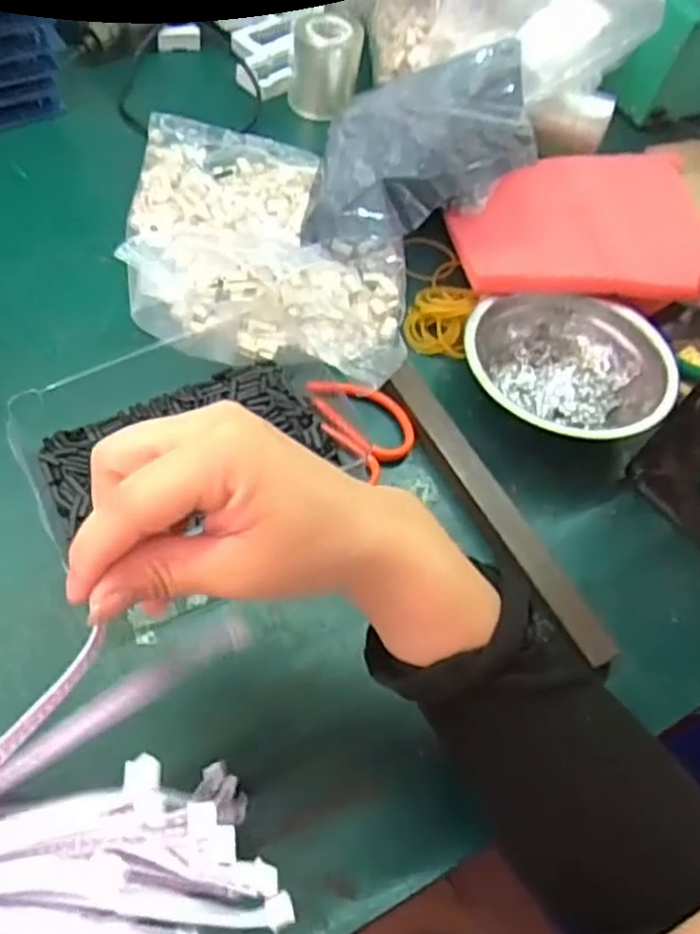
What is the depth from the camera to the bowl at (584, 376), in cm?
47.5
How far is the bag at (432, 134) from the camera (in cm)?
54.6
